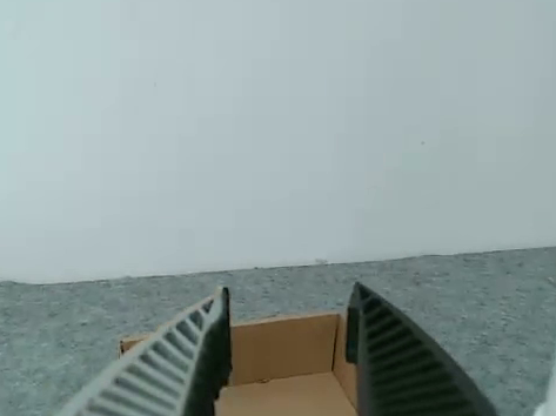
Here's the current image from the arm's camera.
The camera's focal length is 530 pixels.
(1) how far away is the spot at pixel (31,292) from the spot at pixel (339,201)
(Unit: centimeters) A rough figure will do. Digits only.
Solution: 32
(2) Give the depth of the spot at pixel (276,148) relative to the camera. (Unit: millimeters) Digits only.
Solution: 530
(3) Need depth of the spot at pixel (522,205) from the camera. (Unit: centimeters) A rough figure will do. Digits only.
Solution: 62
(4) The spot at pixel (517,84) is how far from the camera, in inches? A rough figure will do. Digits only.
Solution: 21
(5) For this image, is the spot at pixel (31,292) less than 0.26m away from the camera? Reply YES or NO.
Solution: NO
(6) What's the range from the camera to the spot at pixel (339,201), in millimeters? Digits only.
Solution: 569
